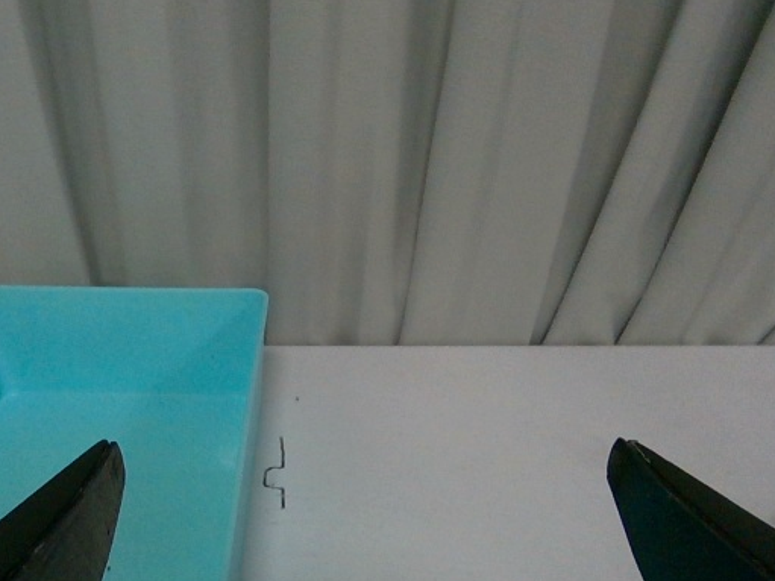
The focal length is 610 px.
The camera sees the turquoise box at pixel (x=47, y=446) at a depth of 466 millimetres.
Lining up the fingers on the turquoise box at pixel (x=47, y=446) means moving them 205 millimetres left and 249 millimetres down.
